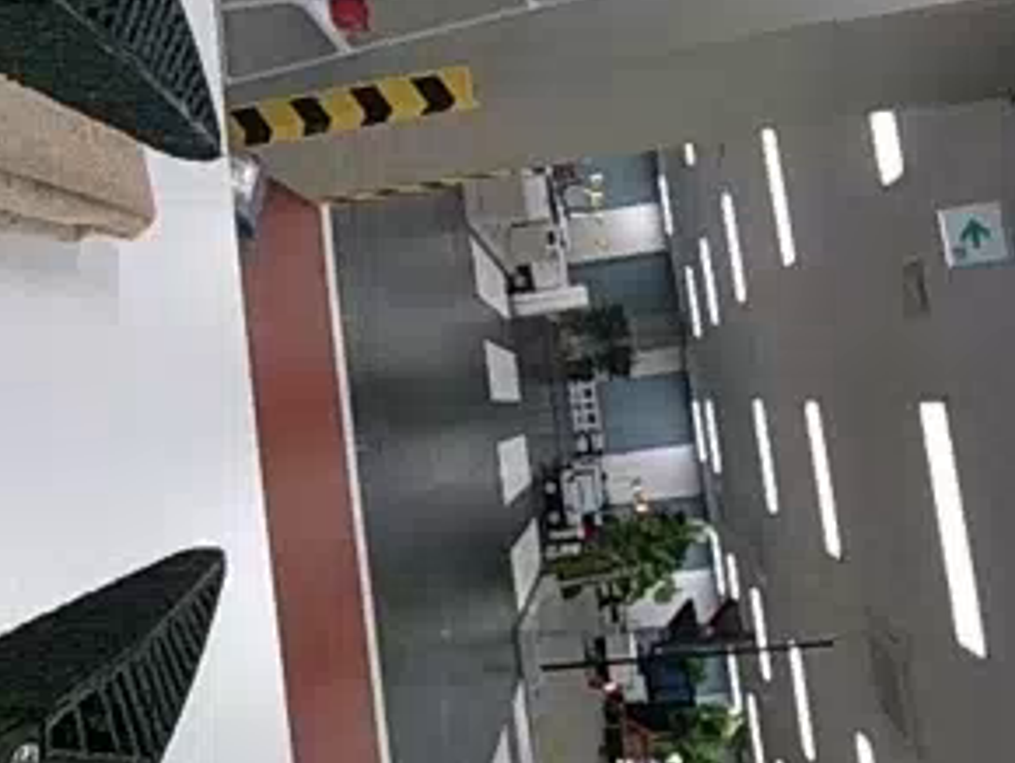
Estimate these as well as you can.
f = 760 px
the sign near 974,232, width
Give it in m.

0.24 m

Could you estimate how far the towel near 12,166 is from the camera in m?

0.35 m

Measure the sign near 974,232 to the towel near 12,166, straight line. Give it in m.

3.21 m

